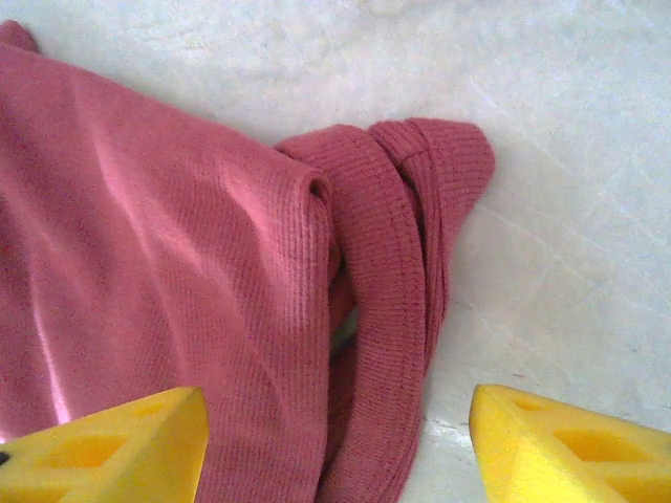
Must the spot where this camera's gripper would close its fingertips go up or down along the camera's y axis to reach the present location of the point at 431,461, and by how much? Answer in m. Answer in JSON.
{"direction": "down", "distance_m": 0.031}

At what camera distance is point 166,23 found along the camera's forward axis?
14.5 centimetres

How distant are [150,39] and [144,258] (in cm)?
8.0

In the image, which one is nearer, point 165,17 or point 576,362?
point 576,362

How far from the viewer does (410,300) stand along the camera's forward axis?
11.1 centimetres

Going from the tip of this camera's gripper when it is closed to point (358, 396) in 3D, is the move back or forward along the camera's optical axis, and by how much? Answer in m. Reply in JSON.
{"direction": "forward", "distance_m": 0.030}

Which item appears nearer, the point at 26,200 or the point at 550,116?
the point at 550,116

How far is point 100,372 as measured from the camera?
148mm

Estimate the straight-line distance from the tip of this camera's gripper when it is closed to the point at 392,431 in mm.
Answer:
37

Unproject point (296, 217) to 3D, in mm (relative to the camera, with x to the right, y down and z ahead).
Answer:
(-9, -9, 102)

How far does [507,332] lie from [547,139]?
5.3cm

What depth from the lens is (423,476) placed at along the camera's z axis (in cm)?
13.2

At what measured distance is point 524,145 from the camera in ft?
0.35

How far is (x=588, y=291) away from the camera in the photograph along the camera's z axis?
107 millimetres

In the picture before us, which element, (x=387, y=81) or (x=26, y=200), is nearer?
(x=387, y=81)

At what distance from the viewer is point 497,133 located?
11.0 cm

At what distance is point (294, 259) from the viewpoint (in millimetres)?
106

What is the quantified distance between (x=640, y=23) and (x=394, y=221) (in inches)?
2.84

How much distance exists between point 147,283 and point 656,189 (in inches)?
5.85

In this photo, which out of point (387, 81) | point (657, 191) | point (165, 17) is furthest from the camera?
point (165, 17)

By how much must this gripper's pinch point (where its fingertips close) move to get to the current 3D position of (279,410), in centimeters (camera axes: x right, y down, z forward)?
(-1.6, 1.1, 2.7)

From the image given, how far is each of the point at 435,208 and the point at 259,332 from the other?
0.06m

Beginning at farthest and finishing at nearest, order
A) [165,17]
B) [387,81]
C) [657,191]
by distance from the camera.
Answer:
[165,17] > [387,81] > [657,191]

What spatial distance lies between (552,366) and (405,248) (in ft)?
0.17

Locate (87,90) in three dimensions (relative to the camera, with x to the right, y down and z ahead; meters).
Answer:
(-0.082, -0.055, 0.138)

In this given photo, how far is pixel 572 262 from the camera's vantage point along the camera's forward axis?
0.11 meters

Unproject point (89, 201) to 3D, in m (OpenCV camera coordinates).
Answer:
(-0.086, -0.018, 0.146)
